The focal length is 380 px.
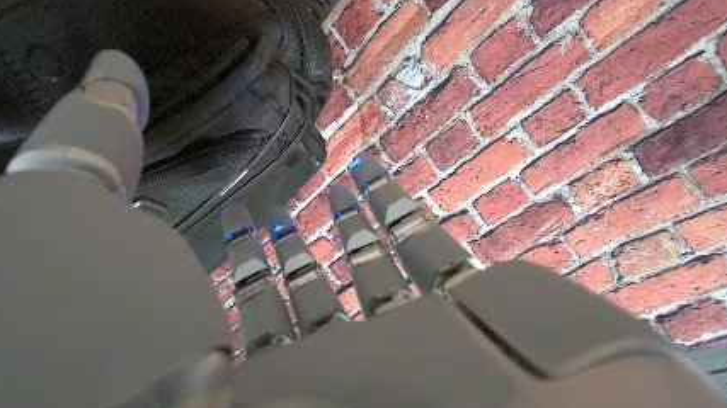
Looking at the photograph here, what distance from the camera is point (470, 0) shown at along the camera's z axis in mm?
652

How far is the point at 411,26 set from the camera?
2.254 ft

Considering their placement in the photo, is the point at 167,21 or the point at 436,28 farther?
the point at 436,28

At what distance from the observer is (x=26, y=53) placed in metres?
0.136

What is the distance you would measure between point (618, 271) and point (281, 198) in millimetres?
613

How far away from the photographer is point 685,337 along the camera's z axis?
0.738m

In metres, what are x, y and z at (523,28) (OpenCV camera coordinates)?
(0.240, -0.249, 0.651)

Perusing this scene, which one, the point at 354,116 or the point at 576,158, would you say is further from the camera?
the point at 354,116

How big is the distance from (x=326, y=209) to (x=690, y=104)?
60.9 cm

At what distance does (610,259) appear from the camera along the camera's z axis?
73.8 centimetres

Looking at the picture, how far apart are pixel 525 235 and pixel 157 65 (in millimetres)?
722

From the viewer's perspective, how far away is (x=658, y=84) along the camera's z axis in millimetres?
635

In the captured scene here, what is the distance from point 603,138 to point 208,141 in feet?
2.182

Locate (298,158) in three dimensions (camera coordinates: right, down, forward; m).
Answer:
(-0.085, -0.052, 0.480)

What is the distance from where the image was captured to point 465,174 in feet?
2.477

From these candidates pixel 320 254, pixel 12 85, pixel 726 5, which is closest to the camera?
pixel 12 85

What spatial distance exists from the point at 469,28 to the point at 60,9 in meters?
0.626

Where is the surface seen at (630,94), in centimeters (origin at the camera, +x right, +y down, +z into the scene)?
(39.2, -14.8, 64.7)

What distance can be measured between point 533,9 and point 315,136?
0.400 metres

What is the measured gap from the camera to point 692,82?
62.4cm

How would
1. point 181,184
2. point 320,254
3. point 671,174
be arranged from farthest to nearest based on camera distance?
point 320,254, point 671,174, point 181,184

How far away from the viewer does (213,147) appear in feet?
0.669

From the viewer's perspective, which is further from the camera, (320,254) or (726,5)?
(320,254)
